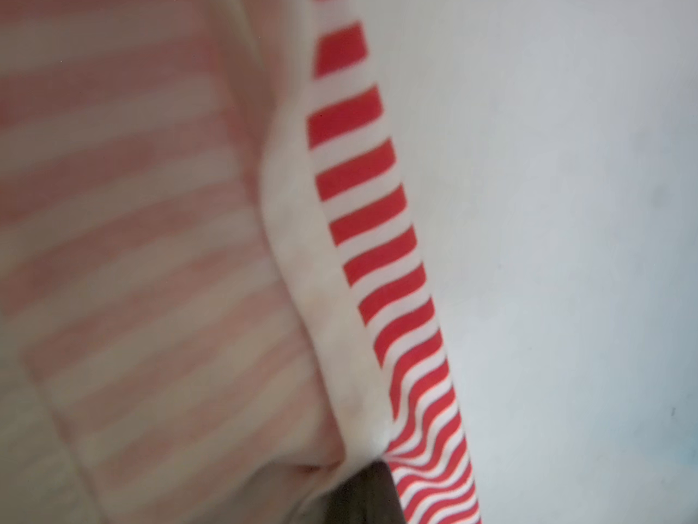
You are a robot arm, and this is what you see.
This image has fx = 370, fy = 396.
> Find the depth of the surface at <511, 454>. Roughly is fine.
0.14 m
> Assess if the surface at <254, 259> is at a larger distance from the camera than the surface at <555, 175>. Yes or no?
no
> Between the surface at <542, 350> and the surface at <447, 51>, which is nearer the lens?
the surface at <447, 51>
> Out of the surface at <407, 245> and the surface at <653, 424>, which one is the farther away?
the surface at <653, 424>
